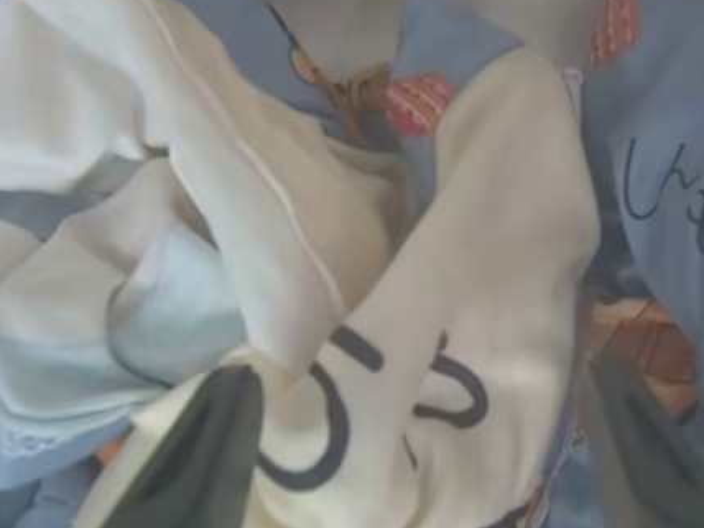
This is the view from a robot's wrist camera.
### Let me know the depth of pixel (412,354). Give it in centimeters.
12.7cm.

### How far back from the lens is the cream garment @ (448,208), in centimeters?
About 13.7cm from the camera.

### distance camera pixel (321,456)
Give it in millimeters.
Depth: 121mm.

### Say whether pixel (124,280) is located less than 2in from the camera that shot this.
no

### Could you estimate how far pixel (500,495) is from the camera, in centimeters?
Around 13.5cm.

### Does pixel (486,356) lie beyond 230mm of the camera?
no

